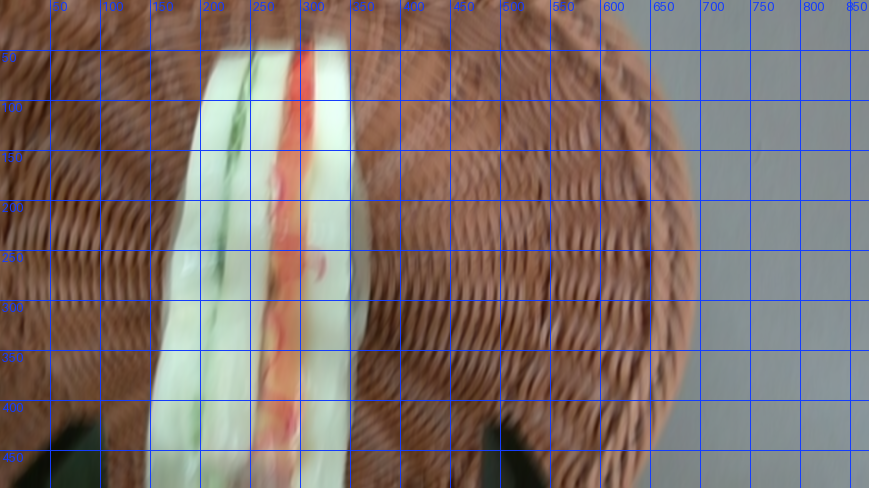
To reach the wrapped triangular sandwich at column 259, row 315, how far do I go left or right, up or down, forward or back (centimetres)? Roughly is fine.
1 centimetre to the left / 3 centimetres up / 0 centimetres forward
